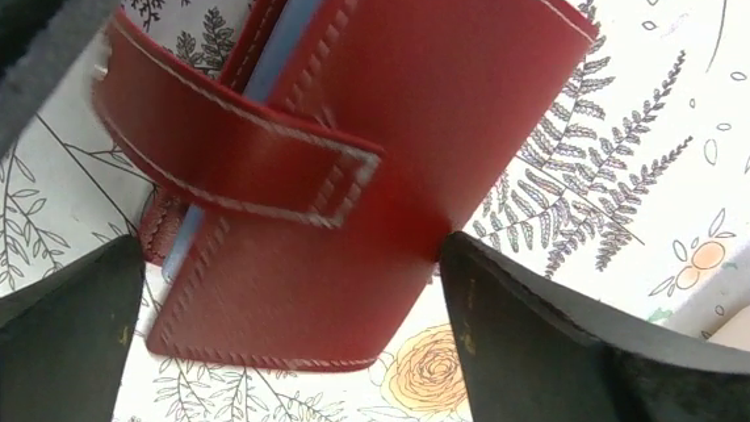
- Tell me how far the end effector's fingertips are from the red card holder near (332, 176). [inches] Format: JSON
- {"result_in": 1.5}
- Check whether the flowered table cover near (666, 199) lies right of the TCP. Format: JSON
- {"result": true}
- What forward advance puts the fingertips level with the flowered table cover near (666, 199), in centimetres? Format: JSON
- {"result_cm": 2.6}
